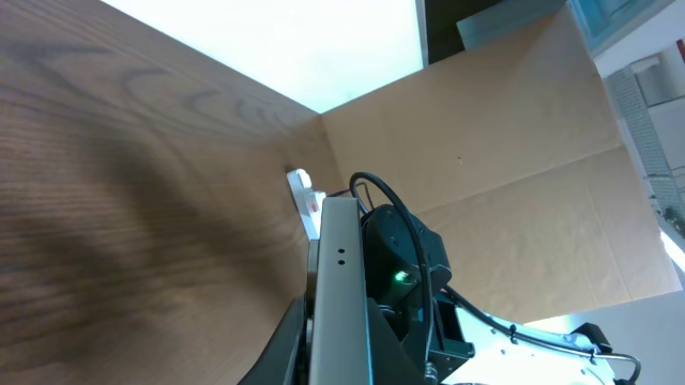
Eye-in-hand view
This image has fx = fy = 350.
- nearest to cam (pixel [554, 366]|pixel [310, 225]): pixel [554, 366]
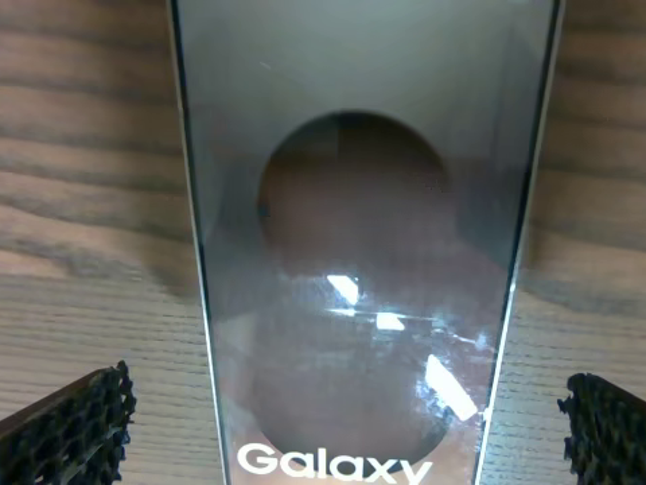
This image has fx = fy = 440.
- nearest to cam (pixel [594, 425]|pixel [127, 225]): pixel [594, 425]
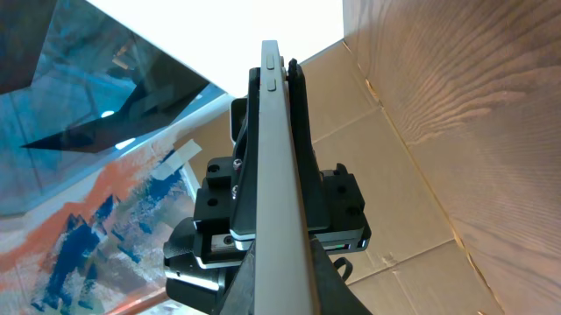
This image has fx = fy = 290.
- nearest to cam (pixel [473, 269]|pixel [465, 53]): pixel [465, 53]
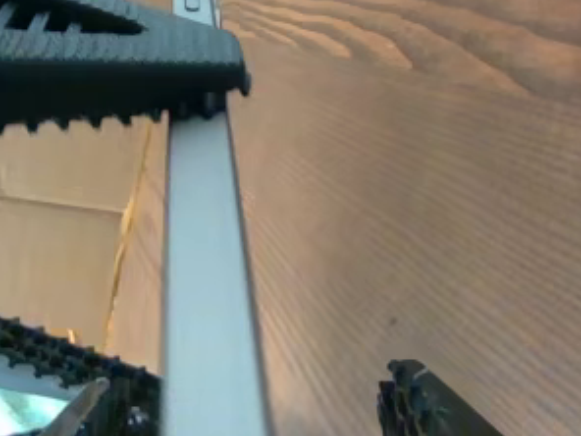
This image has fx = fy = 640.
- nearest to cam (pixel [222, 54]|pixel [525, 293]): pixel [222, 54]
